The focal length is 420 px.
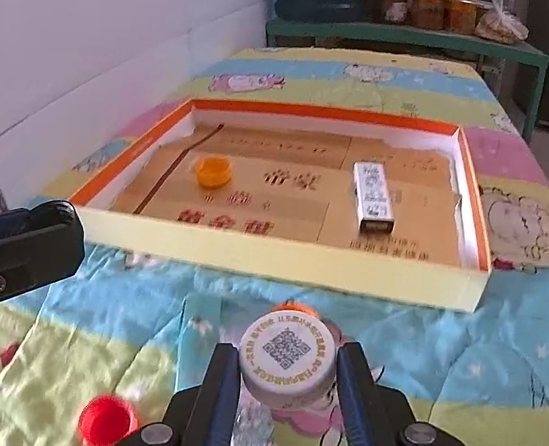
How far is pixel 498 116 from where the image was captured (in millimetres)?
515

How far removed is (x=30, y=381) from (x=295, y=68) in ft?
2.060

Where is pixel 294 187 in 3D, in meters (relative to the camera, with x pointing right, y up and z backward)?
(0.016, 0.030, -0.343)

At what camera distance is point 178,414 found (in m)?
0.084

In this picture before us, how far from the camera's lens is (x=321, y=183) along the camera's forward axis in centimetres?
34.7

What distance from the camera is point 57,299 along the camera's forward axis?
253 millimetres

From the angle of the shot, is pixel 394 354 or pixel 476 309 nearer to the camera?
pixel 394 354

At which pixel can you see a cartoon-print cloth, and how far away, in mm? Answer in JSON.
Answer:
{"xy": [531, 384], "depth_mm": 186}

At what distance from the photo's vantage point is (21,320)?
237 mm

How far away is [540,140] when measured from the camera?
1.715 metres

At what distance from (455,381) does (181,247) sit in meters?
0.190

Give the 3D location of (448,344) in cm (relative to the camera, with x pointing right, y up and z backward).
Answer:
(10.0, -6.9, -21.6)

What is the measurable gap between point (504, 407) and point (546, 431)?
0.094ft

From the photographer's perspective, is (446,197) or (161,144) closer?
(446,197)

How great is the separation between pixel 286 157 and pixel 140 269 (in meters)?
0.181

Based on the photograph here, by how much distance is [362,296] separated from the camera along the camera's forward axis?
0.812ft

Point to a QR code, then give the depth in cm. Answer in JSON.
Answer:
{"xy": [288, 350], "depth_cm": 11.9}

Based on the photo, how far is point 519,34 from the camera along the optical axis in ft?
3.097

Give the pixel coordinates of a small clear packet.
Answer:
[255,434]

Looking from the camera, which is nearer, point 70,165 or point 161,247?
point 161,247
